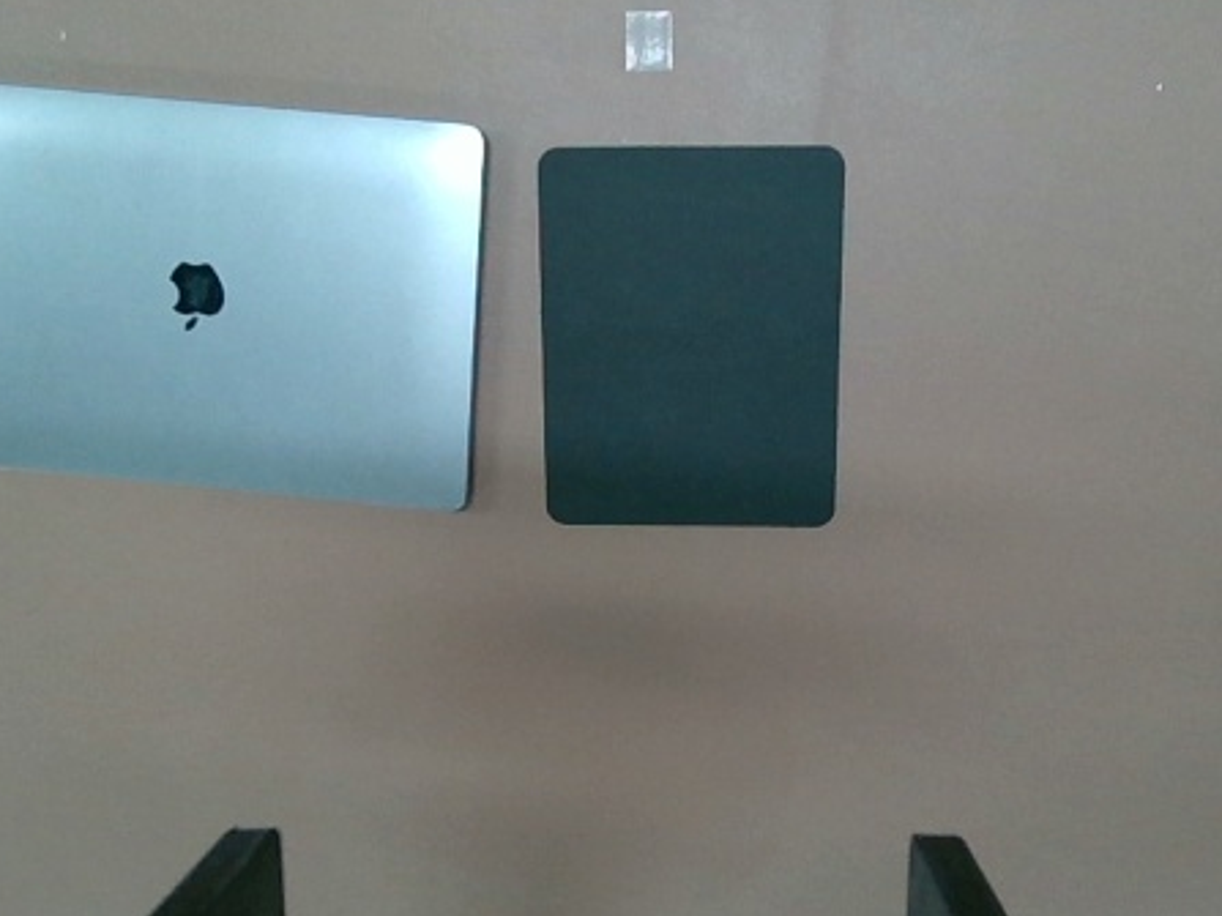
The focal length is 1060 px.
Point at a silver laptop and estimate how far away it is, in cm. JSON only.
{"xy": [198, 293], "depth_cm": 57.9}
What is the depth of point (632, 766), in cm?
63.7
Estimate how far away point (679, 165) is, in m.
0.56
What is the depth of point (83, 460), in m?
0.60
